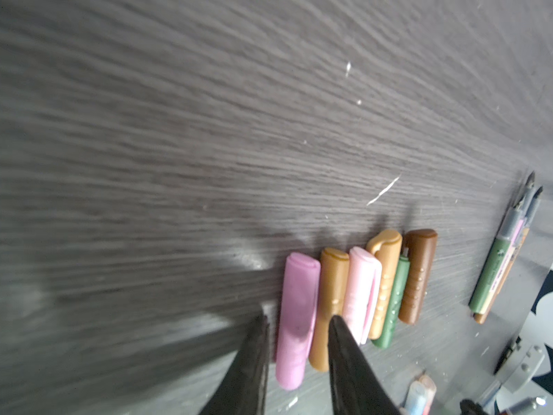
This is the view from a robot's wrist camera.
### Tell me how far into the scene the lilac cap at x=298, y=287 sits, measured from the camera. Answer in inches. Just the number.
3.5

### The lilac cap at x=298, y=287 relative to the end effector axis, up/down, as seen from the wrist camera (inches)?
up 0.8

